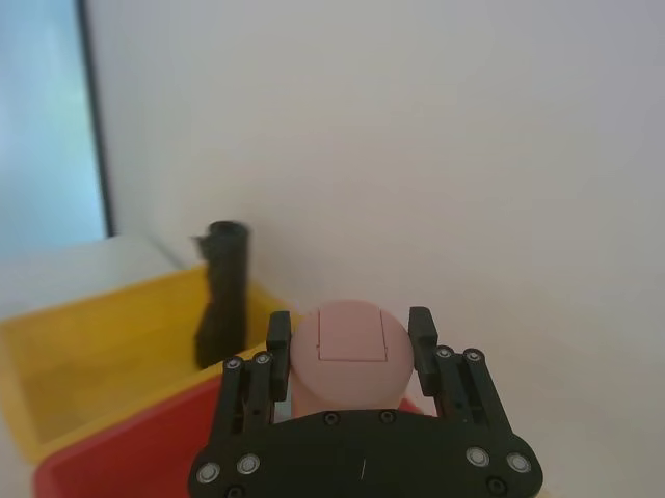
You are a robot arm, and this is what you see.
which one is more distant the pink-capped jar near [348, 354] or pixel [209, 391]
Pixel [209, 391] is the farther one.

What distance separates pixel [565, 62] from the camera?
Approximately 19.0 cm.

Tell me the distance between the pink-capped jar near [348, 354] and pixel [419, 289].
approx 17.0 cm

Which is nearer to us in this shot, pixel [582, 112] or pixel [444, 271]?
Pretty sure it's pixel [582, 112].

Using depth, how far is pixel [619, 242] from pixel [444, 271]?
Roughly 11.2 cm.

